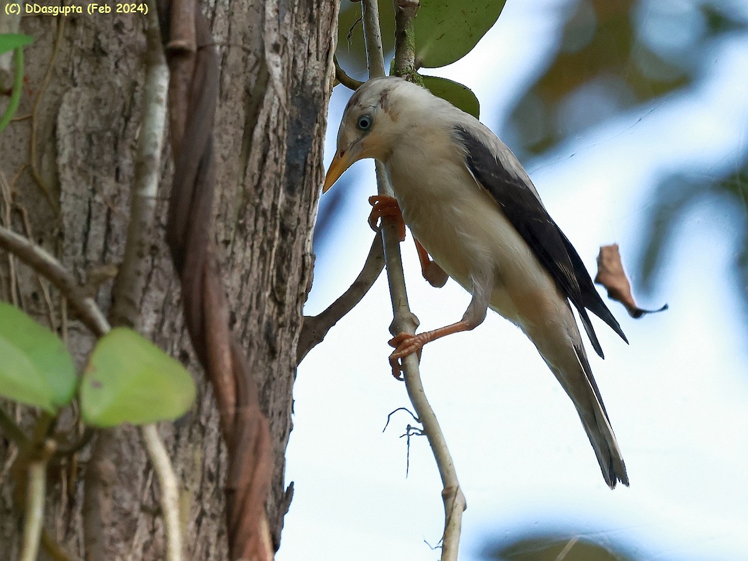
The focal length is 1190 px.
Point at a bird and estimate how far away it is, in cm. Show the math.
Pixel: (481, 235)
Endpoints: (367, 83), (628, 484)
Span in the image = √((628 - 367)² + (484 - 83)²) = 478 px
Physical span ≈ 18.5 cm
Distance from the camera = focal length × physical span / span in the image = 1190 × 18.5 / 478 = 46.1 cm
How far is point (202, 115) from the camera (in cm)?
25.4
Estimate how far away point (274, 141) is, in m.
0.309
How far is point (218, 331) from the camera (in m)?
0.244
